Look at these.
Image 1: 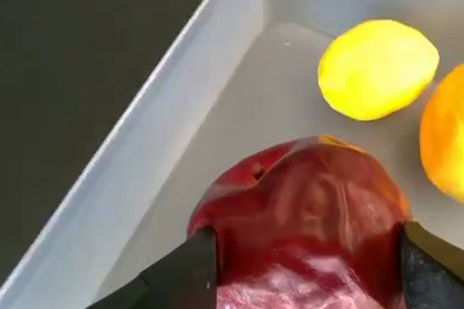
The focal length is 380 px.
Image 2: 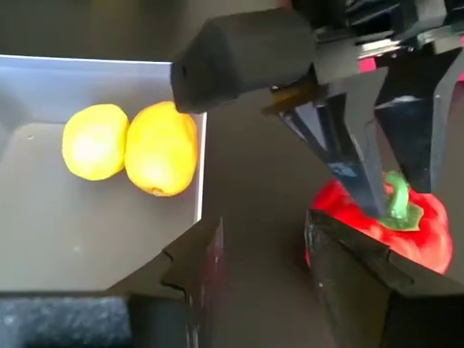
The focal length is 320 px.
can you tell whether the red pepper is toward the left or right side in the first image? right
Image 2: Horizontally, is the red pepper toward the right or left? right
